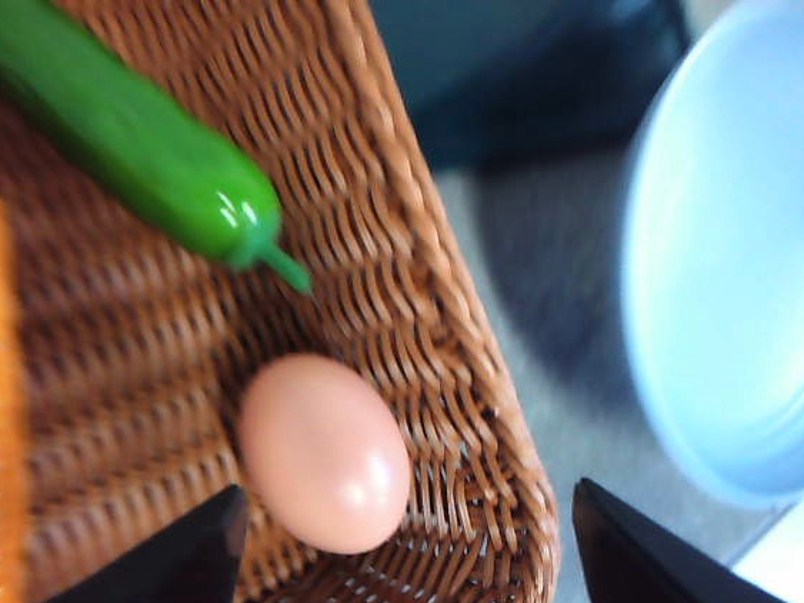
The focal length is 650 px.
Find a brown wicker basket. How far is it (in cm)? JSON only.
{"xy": [431, 302], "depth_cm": 19.3}
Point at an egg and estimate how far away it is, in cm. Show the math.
Location: (322, 453)
Opposite edges: (257, 373), (392, 535)
Size in pixels = sqrt((392 - 257)^2 + (535 - 373)^2) = 211 px
True size: about 6.0 cm
Depth = focal length * true size / size in pixels = 650 * 6.0 / 211 = 18.5 cm
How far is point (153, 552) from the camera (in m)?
0.097
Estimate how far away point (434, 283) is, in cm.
19.0
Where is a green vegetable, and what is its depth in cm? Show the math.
Location: (129, 137)
Opposite edges: (99, 182), (168, 95)
Size in pixels = sqrt((168 - 99)^2 + (182 - 95)^2) = 111 px
True size: about 3.0 cm
Depth = focal length * true size / size in pixels = 650 * 3.0 / 111 = 17.6 cm
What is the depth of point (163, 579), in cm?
9.0
